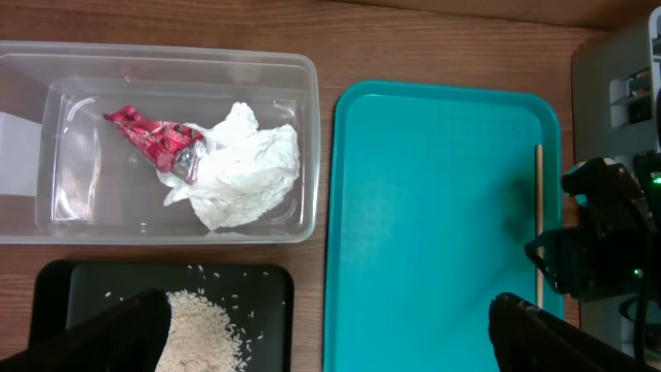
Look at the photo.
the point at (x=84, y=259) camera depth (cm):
38.7
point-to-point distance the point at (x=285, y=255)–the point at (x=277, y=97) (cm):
19.7
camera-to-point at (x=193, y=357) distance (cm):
38.4
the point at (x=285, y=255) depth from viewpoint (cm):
41.2
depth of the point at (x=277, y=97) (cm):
42.1
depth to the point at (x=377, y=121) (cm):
43.8
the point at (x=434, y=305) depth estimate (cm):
42.2
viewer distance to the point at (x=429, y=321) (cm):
41.9
